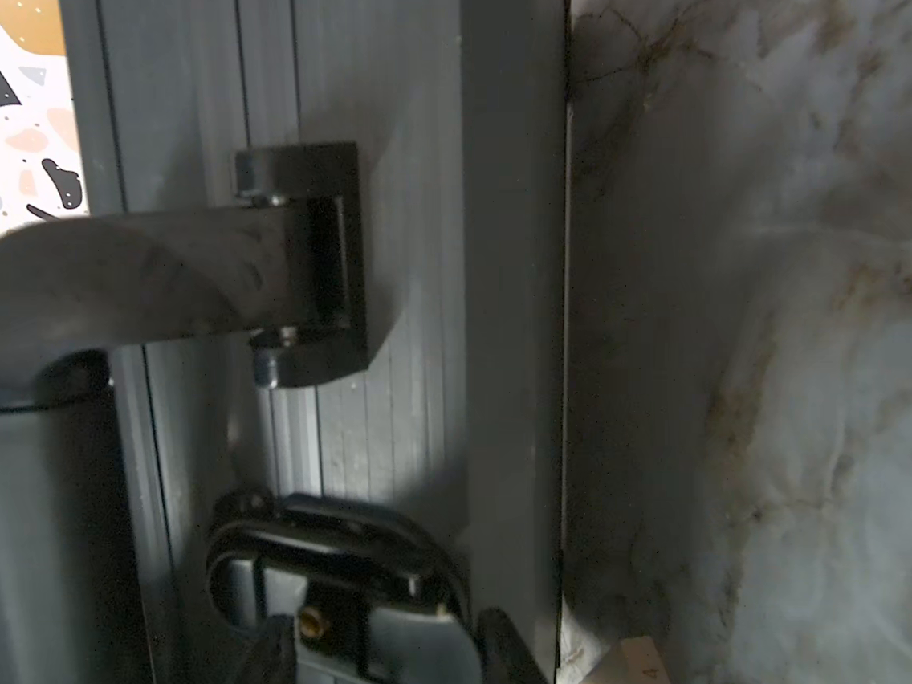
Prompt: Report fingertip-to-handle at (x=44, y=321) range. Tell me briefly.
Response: About 74 millimetres from the handle at (x=44, y=321).

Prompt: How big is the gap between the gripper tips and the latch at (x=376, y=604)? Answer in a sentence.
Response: It measures 6 millimetres.

